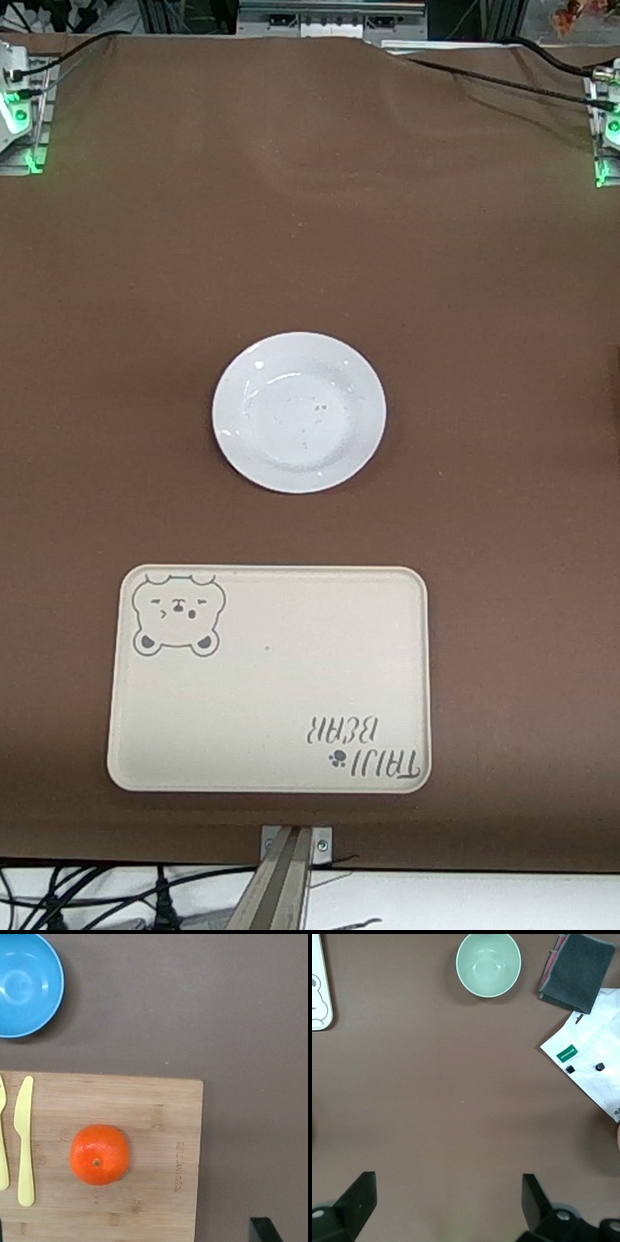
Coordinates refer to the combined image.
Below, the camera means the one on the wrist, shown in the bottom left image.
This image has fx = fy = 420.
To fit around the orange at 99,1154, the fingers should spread 72 mm.
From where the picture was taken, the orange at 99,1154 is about 496 mm away.
